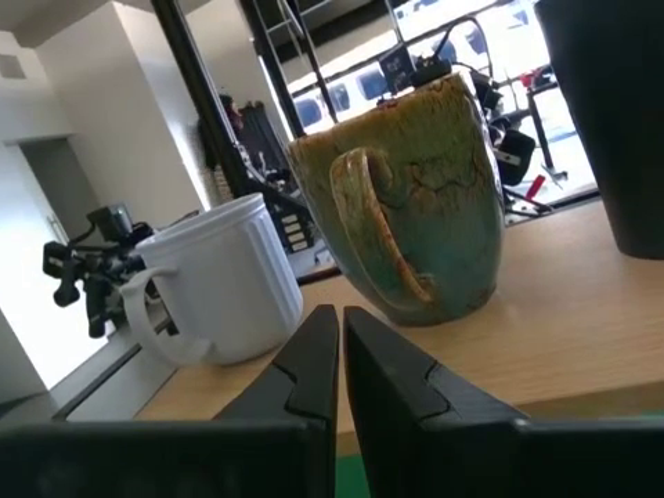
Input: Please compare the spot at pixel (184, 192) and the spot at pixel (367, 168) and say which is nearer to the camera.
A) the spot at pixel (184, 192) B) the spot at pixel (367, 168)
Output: B) the spot at pixel (367, 168)
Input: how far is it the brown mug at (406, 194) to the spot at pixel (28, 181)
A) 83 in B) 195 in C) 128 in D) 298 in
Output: B) 195 in
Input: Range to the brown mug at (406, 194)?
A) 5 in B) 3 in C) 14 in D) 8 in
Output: D) 8 in
